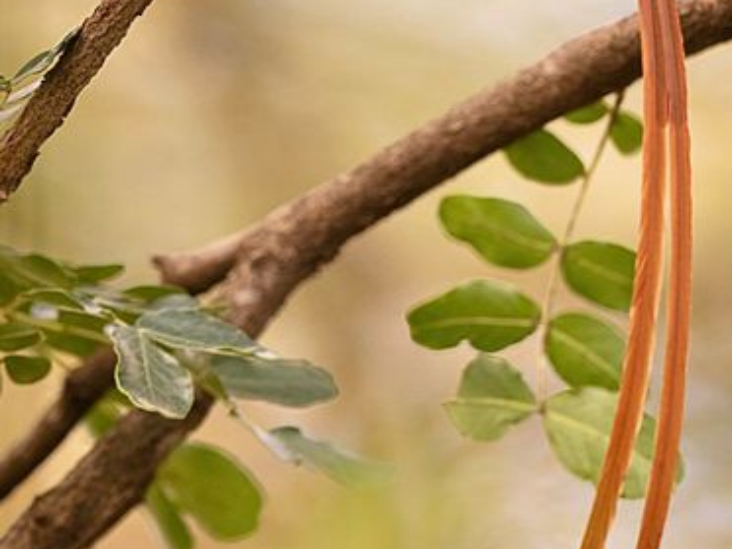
Let's figure out how wide the leaf cluster at (526, 313) is. Report lengths in cm. No need to be exact. Answer: 6 cm.
Along the viewing direction, how far away is the leaf stem at (567, 241) in cm? No need to be exact. Answer: 73 cm.
From this vantage point, how far off is the leaf cluster at (526, 313) in cm? No need to be exact. Answer: 69 cm.
Length of the leaf stem at (567, 241) in cm? No need to be exact. Answer: 9 cm.
